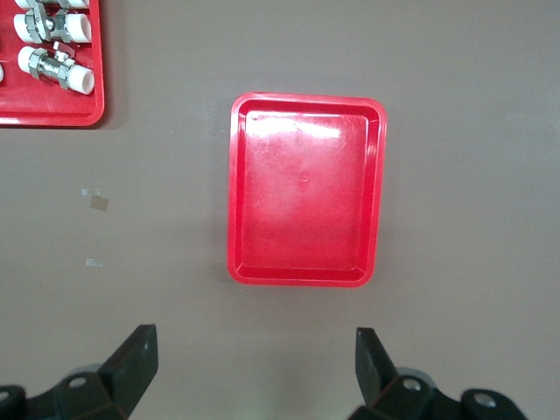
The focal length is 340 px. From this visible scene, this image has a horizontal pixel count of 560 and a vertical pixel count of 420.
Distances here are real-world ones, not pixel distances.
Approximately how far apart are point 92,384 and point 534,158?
0.75 metres

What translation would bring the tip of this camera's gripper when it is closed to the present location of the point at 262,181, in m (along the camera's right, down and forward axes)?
(-0.025, -0.113, 0.445)

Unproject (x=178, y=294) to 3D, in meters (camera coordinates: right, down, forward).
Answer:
(-0.197, 0.157, 0.638)

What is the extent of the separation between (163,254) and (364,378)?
21.87 inches

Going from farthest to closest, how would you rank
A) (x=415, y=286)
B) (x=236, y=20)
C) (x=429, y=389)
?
(x=415, y=286)
(x=236, y=20)
(x=429, y=389)

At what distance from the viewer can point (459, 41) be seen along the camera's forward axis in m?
0.58

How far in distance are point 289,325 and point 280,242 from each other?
166 mm

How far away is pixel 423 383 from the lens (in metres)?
0.10

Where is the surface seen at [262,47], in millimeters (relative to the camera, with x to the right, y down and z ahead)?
(-34, -281, 578)

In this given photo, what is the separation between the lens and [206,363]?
0.66m

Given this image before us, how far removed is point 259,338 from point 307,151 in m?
0.37

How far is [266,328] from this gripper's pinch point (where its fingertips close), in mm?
517

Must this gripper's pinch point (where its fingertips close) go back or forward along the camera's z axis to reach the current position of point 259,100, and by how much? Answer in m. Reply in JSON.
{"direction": "forward", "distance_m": 0.400}

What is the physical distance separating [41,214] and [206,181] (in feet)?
1.01

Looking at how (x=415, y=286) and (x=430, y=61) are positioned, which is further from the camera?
(x=415, y=286)

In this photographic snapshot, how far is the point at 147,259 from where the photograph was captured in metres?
0.63

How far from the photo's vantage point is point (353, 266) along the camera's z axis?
63.5 centimetres

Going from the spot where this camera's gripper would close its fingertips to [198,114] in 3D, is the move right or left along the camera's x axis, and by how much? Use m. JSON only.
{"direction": "left", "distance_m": 0.136}

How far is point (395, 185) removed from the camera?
0.62m

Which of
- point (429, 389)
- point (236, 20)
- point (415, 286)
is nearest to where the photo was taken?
point (429, 389)

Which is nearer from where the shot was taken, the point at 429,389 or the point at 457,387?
the point at 429,389

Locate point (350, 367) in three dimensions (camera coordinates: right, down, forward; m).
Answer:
(0.136, 0.310, 0.670)

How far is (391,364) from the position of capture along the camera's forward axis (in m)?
0.12

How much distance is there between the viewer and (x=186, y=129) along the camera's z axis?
1.952ft

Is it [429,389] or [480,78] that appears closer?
[429,389]

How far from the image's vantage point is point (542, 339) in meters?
0.67

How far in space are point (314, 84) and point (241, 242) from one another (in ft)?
1.02
